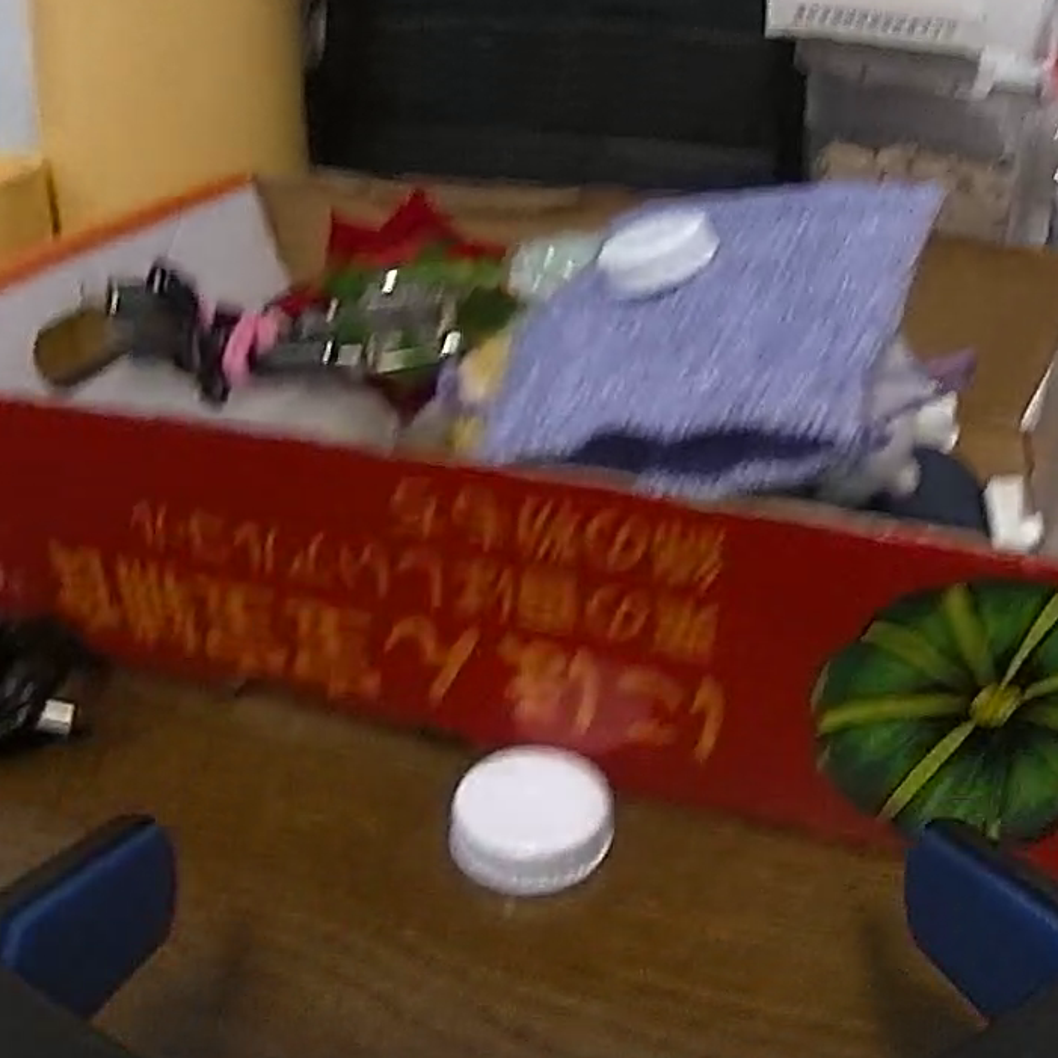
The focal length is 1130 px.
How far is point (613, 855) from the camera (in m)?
0.206
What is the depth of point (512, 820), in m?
0.201
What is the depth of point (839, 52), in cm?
46.2
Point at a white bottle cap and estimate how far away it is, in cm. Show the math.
Location: (533, 818)
Edge pixels: (447, 823), (615, 823)
Size in the image = 615 - 447 = 168 px
Physical size ≈ 3.1 cm
Depth = focal length × physical size / size in the image = 1130 × 3.1 / 168 = 20.9 cm
